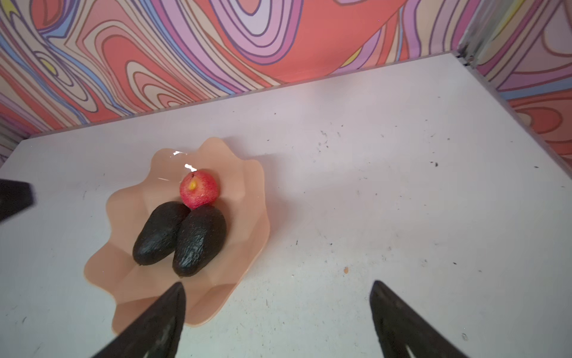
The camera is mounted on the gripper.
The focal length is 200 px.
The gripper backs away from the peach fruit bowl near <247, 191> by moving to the right.
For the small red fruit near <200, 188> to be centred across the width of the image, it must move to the right.
